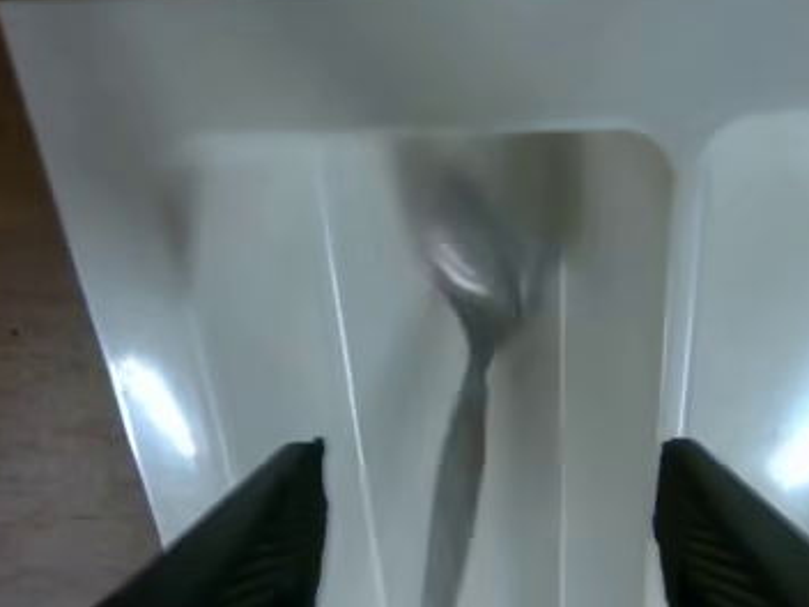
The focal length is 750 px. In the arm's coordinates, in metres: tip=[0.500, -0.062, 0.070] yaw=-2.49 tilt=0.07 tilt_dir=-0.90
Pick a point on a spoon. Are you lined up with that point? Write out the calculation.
Spoon: pixel (486, 263)
Spot straight below the gripper: (493, 242)
Error right in the image ~ -0.002 m
Error up in the image ~ -0.006 m
Image right, in the arm's axes = (cos(yaw), sin(yaw)) = (cos(-2.49), sin(-2.49)) = (-0.795, -0.606)
Image up, in the arm's axes = (-sin(yaw), cos(yaw)) = (0.606, -0.795)
Move = error right * image right + error up * image up = -0.002 * (-0.795, -0.606) + (-0.006) * (0.606, -0.795) = (-0.002, 0.006) m
Goal = tip + move = (0.500, -0.062) + (-0.002, 0.006) = (0.498, -0.056) m
Length of the move = sqrt((-0.002)**2 + 0.006**2) = 0.006 m
Lined up (within 0.02 m)? 0.006 < 0.02, so yes
